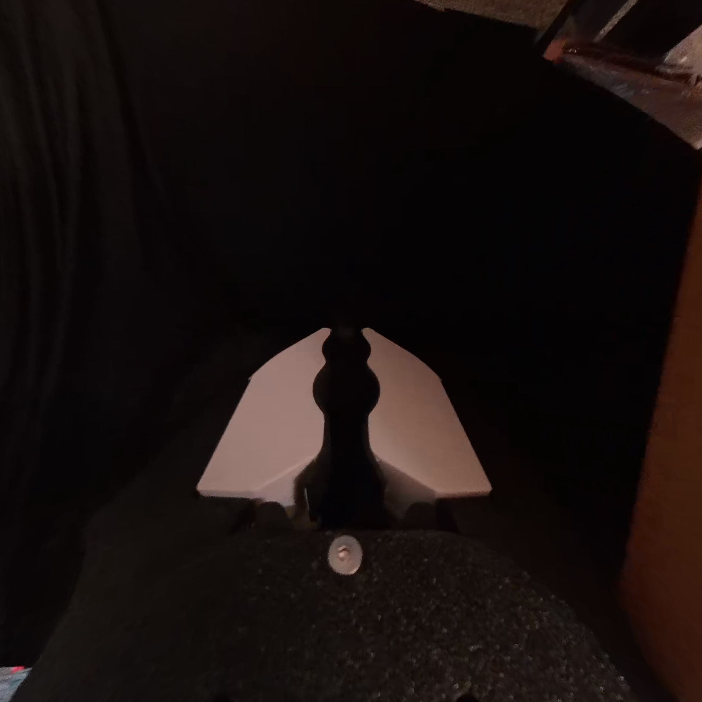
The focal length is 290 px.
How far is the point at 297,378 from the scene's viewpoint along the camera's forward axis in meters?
0.095

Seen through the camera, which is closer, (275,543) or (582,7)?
(275,543)

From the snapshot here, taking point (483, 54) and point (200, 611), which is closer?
point (200, 611)

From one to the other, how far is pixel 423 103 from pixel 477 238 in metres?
0.050

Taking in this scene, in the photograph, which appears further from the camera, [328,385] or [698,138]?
[698,138]

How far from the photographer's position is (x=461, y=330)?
13.1 cm

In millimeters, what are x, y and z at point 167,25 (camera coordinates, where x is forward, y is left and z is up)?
(95, 59, 105)

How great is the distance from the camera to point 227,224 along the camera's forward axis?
0.384 ft

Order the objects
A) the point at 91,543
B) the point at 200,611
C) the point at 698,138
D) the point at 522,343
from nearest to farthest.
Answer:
the point at 200,611, the point at 91,543, the point at 522,343, the point at 698,138

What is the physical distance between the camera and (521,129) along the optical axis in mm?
103

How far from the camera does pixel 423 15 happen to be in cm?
9.5

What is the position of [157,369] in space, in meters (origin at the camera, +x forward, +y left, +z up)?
(0.117, 0.077, -0.007)

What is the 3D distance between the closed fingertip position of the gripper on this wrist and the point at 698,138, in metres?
0.671

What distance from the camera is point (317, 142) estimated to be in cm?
10.6

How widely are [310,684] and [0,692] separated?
12.6 centimetres

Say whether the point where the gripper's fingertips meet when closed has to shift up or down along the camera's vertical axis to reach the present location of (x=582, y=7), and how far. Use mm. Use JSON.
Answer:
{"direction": "up", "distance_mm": 668}

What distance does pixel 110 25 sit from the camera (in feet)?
0.309

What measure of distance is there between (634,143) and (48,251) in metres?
0.195

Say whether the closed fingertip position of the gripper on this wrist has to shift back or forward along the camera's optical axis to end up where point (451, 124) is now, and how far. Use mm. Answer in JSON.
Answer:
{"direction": "back", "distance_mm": 41}

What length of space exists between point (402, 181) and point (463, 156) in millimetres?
23

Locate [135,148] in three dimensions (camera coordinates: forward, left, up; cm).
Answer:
(10.3, 7.6, 7.1)

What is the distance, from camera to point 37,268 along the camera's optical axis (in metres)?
0.091

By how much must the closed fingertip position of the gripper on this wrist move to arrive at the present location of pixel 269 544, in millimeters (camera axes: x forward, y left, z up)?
(-94, 12, -42)

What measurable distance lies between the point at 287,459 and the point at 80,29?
146 millimetres

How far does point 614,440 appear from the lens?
3.44 inches

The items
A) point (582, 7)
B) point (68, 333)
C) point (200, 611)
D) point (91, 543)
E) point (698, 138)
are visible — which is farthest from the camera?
point (582, 7)

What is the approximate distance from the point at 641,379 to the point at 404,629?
0.096m
